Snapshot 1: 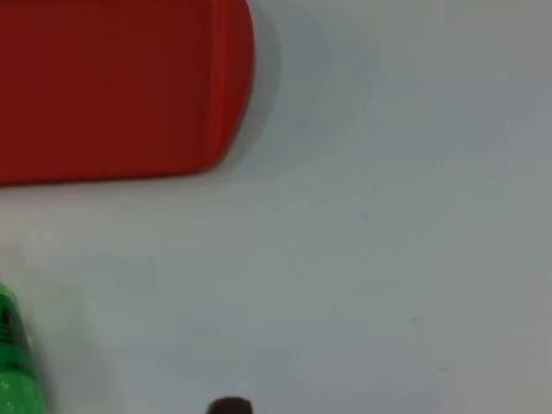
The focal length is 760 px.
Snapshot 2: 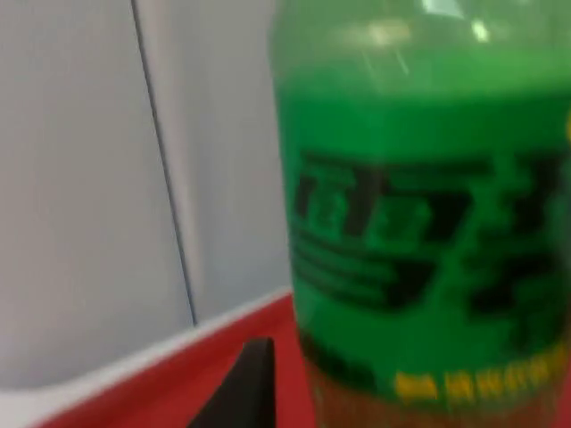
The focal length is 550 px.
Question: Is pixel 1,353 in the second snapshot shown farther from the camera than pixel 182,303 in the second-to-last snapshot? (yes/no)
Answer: No.

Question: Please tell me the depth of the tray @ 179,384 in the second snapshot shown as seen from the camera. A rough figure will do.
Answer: Around 26 centimeters.

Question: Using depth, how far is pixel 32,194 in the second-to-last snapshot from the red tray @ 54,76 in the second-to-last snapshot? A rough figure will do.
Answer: Around 13 centimeters.

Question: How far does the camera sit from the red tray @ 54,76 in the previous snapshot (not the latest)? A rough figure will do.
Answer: Around 64 centimeters.

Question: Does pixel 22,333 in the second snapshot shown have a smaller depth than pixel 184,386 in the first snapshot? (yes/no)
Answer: Yes.

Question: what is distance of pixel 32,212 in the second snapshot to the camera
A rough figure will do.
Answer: Around 27 centimeters.

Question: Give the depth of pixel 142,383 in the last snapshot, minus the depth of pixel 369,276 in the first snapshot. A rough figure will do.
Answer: -22 centimeters.

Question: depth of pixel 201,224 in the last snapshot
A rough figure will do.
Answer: Around 33 centimeters.

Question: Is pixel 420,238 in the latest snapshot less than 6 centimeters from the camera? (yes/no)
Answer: No.

